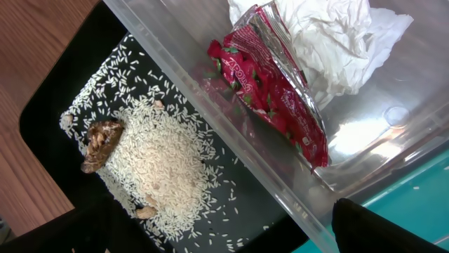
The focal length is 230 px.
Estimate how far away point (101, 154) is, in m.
0.244
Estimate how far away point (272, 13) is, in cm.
16.5
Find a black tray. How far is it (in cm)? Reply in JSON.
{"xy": [102, 31], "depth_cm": 22.3}
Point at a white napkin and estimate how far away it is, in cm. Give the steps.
Location: (345, 32)
Endpoints: (297, 55), (396, 14)
Span in the image = √((396 - 297)² + (55 - 14)²) = 107 px
Real span ≈ 7.4 cm
Distance = focal length · real span / span in the image = 230 · 7.4 / 107 = 15.9 cm
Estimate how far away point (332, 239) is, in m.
0.118
